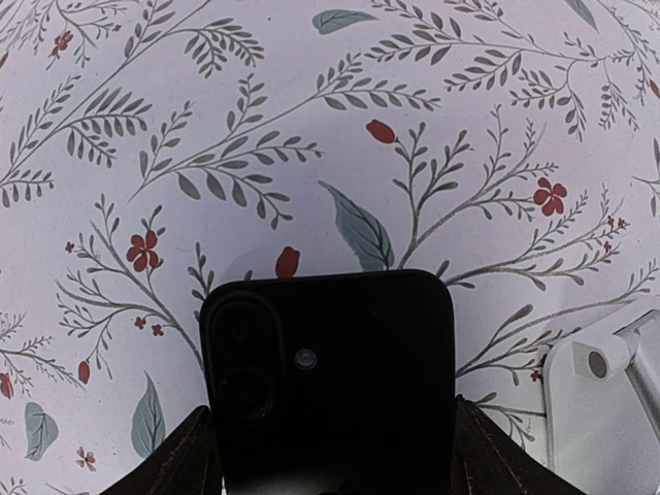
Based on this photo, what's the distance between the spot at (x=311, y=105) and the spot at (x=497, y=468) (mm)?
114 mm

Measure the straight-line distance from the spot at (x=92, y=458) to the spot at (x=111, y=399). Report lengths in mm.
31 mm

Let me know the depth of the spot at (x=497, y=468). Report lengths in mm.
63 mm

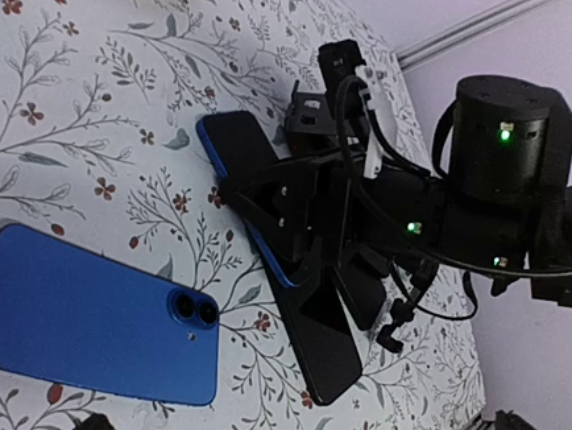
Based on this photo, what's the distance between the spot at (x=451, y=406) and the spot at (x=73, y=335) (mm)?
507 mm

Measure the straight-line distance from the spot at (x=255, y=99) to the spot at (x=398, y=182). Report lengths in mm.
181 mm

Let me know the depth of the spot at (x=73, y=335). Report lengths in mm.
201 mm

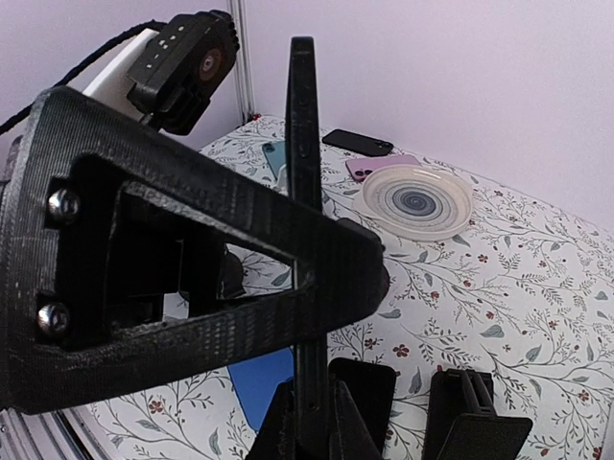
Based on this photo, what's the distance between the spot at (x=356, y=402) and the spot at (x=167, y=430) (mm)?
192 mm

Measure the straight-line distance from the spot at (x=538, y=98) to the spot at (x=108, y=69). Report lengths in mm.
608 mm

Let me know the depth of the spot at (x=167, y=430). Report lengths in mm.
263 mm

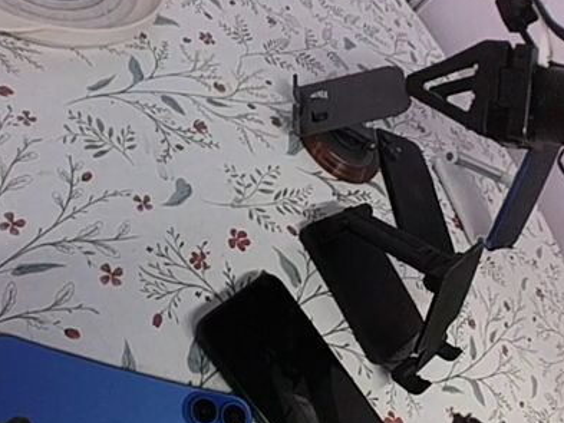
Based on this photo, what's the distance between the spot at (x=477, y=395) and the spot at (x=228, y=93) (mm)?
333 mm

Measure the straight-line distance from the spot at (x=165, y=188) to the spot at (x=462, y=344). Report lengths in mm.
287 mm

Let me know the depth of the spot at (x=165, y=188). Report lengths in mm.
310 mm

